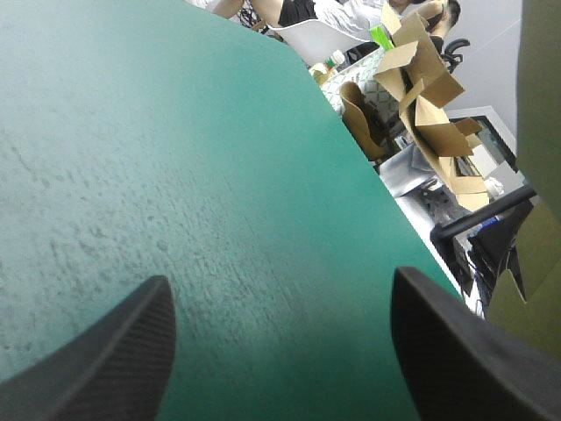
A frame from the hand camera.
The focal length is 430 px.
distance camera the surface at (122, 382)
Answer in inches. 3.4 in.
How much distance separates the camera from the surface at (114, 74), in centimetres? 40.2 cm.
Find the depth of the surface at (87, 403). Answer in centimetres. 7.0 cm.
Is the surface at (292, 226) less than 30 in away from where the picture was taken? Yes.
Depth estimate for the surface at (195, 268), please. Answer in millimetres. 336 mm.
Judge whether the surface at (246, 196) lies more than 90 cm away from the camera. No.
